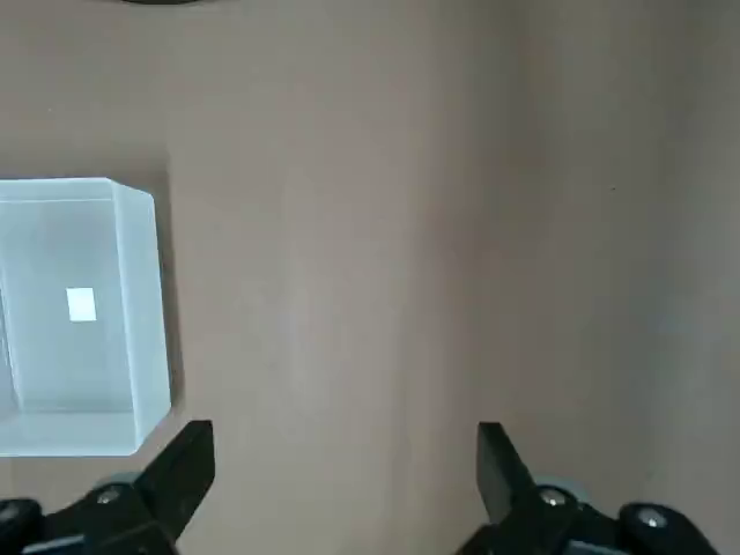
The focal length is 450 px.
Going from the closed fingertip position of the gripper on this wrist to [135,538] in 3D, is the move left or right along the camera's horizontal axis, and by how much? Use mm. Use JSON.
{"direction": "left", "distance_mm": 33}

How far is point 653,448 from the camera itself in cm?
61.7

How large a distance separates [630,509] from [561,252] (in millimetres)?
539

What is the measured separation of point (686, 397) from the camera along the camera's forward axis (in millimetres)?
606

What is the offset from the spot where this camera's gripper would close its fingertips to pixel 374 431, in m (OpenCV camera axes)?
(0.011, 0.156, 0.471)

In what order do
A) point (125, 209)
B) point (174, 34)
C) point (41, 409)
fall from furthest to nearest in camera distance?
point (41, 409) → point (174, 34) → point (125, 209)

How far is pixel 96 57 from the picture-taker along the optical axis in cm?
57.4

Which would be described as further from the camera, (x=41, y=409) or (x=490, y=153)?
(x=41, y=409)

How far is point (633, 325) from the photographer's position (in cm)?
59.7

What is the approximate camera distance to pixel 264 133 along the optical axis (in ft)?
1.905

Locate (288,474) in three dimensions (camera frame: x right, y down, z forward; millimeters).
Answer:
(-119, 273, 639)

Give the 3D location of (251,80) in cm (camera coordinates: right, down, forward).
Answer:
(-15.5, -26.1, 57.3)

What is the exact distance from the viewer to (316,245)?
0.597 m

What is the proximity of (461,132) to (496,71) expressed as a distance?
0.086m

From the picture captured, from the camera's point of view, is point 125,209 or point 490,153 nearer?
point 125,209

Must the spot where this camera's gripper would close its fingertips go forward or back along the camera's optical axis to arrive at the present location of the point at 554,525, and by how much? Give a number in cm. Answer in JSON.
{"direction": "back", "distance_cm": 6.9}

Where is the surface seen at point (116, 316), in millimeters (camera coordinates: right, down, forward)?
(-353, 45, 615)

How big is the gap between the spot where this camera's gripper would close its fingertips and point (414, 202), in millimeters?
462

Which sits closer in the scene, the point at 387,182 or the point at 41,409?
the point at 387,182

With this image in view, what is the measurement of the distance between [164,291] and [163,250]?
0.187 ft

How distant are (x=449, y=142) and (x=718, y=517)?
0.642m

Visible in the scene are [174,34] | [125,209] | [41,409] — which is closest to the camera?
[125,209]

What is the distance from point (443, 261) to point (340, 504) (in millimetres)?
377

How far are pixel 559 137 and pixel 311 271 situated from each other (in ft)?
1.194

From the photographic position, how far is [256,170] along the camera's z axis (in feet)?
1.925

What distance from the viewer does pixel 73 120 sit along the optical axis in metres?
0.585

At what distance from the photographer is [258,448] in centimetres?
63.5
